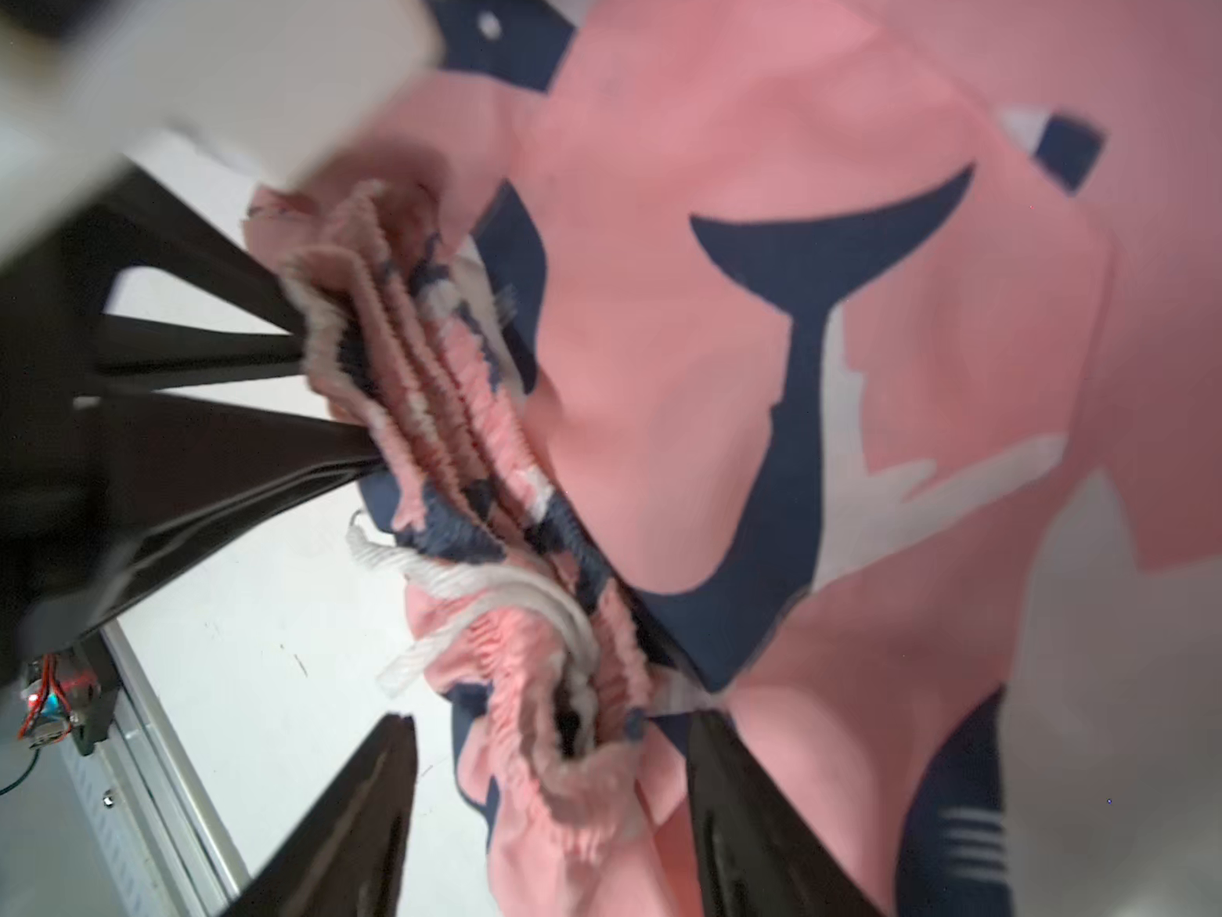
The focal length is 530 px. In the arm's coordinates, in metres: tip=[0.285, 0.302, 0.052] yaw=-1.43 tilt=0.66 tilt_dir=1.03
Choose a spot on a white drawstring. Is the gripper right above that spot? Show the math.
White drawstring: at (507, 586)
Spot straight below the gripper: (607, 674)
Error right in the picture ≈ -0.022 m
Error up in the picture ≈ 0.017 m
Picture right, in the arm's axes = (cos(yaw), sin(yaw)) = (cos(-1.43), sin(-1.43)) = (0.140, -0.990)
Picture up, in the arm's axes = (-sin(yaw), cos(yaw)) = (0.990, 0.140)
Move = error right × picture right + error up × picture up = -0.022 × (0.140, -0.990) + 0.017 × (0.990, 0.140) = (0.014, 0.024) m
New position = tip + move = (0.285, 0.302) + (0.014, 0.024) = (0.299, 0.326) m
Distance to move = √(0.014² + 0.024²) = 0.028 m
Lined up (within 0.02 m)? 0.028 ≥ 0.02, so no
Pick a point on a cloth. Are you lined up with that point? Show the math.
Cloth: at (877, 249)
Spot straight below the gripper: (607, 674)
Error right in the picture ≈ 0.048 m
Error up in the picture ≈ 0.085 m
Picture right, in the arm's axes = (cos(yaw), sin(yaw)) = (cos(-1.43), sin(-1.43)) = (0.140, -0.990)
Picture up, in the arm's axes = (-sin(yaw), cos(yaw)) = (0.990, 0.140)
Move = error right × picture right + error up × picture up = 0.048 × (0.140, -0.990) + 0.085 × (0.990, 0.140) = (0.091, -0.036) m
New position = tip + move = (0.285, 0.302) + (0.091, -0.036) = (0.376, 0.266) m
Distance to move = √(0.091² + (-0.036)²) = 0.098 m
Lined up (within 0.02 m)? 0.098 ≥ 0.02, so no
